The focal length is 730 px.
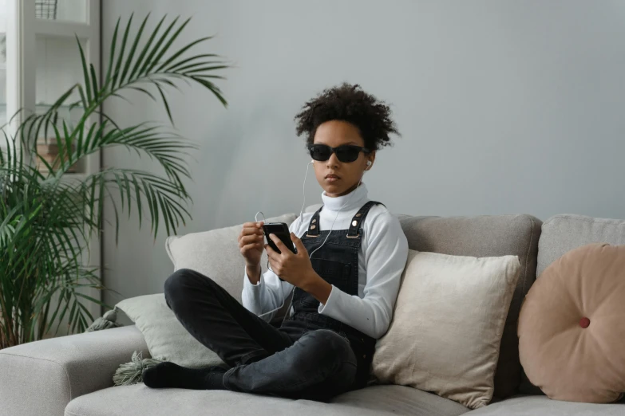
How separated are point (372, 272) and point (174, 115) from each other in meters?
1.88

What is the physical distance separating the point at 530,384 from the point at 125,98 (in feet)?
8.50

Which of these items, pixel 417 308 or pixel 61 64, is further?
pixel 61 64

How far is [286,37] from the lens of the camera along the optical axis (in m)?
3.21

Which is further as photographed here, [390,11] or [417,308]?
[390,11]

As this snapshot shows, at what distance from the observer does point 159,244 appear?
3789mm

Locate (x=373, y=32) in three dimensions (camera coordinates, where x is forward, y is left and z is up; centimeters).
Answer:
(293, -24, 71)

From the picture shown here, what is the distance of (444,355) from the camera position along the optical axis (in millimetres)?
1958

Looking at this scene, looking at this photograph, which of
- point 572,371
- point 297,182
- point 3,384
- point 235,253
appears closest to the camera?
point 572,371

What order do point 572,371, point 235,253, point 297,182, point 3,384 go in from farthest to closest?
point 297,182 → point 235,253 → point 3,384 → point 572,371

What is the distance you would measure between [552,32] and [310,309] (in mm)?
1257

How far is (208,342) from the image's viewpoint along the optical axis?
203 centimetres

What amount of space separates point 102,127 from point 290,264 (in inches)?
55.6

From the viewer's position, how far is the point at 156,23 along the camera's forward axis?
375 cm

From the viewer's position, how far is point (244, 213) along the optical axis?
342 centimetres

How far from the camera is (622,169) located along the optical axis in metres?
2.35

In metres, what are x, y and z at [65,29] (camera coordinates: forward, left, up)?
(3.69, 1.25, 0.91)

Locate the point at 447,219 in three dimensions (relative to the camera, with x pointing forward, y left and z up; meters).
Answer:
(2.30, -0.43, -0.04)

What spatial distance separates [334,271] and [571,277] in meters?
0.69

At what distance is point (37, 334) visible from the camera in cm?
350

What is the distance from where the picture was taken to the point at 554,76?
2484 millimetres

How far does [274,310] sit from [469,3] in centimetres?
132

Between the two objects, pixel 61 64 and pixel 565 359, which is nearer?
pixel 565 359
